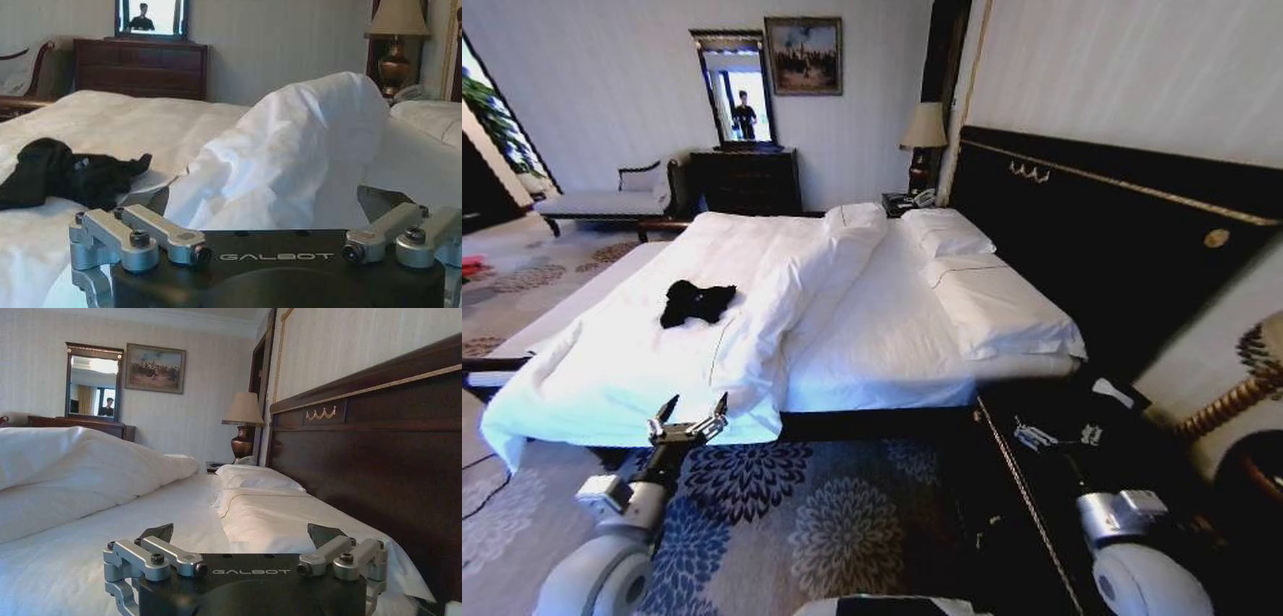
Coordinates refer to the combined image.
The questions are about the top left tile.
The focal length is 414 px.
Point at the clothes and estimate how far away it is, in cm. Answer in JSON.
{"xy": [66, 173], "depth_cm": 83.7}
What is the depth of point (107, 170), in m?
0.86
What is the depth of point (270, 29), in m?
4.06
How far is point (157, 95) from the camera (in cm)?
364.3
